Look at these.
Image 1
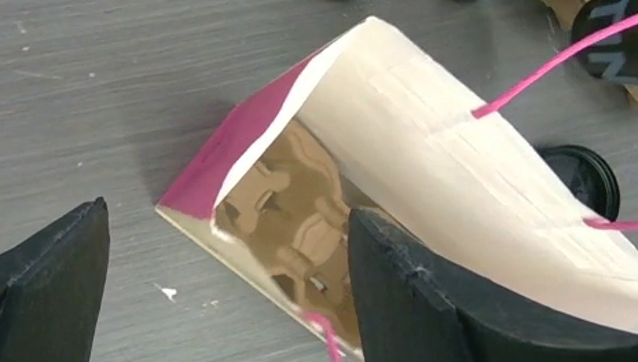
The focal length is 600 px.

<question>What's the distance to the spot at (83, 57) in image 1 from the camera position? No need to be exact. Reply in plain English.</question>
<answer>The depth is 46 cm.</answer>
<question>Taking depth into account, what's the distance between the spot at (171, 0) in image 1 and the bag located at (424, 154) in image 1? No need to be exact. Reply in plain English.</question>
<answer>Around 27 cm.</answer>
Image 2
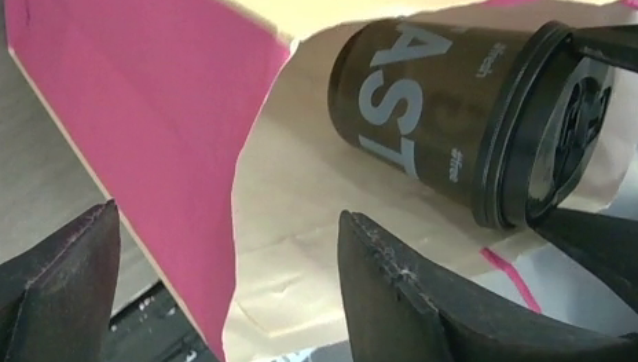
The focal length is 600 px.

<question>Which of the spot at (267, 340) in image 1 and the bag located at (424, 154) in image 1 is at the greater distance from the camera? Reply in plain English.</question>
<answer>The spot at (267, 340) in image 1 sits farther back.</answer>
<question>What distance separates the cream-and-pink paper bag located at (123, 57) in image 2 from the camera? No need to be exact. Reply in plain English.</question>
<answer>Somewhere near 19 cm.</answer>
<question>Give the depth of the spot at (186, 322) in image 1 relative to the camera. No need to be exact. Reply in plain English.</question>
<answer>Roughly 49 cm.</answer>
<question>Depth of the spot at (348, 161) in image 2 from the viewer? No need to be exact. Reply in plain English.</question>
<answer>Estimated at 30 cm.</answer>
